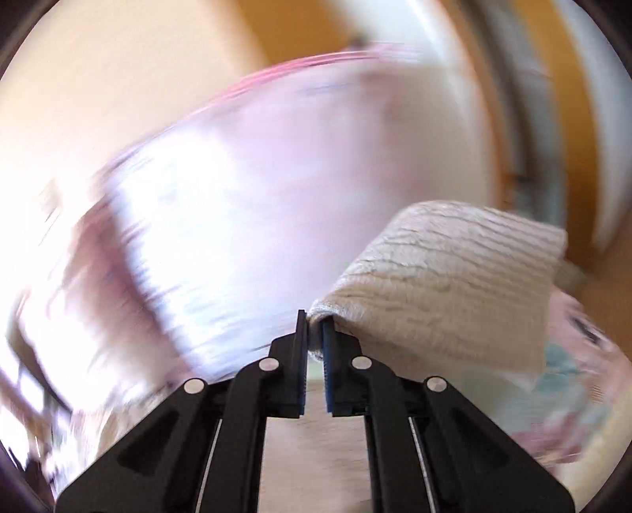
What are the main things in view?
Pillows, a knitted item, patterned fabric, gripper jaws
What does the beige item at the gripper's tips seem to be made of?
It seems to be made of soft knitted yarn.
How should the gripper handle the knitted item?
Pinch a fold of it firmly and lift slowly so the knit doesn't snag or stretch.
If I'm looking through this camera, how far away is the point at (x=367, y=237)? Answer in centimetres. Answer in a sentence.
The camera is 25.2 cm from the point at (x=367, y=237).
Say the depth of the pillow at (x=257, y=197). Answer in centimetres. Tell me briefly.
25.0 cm or so.
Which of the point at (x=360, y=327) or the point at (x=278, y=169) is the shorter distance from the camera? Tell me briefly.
Closer: the point at (x=360, y=327)
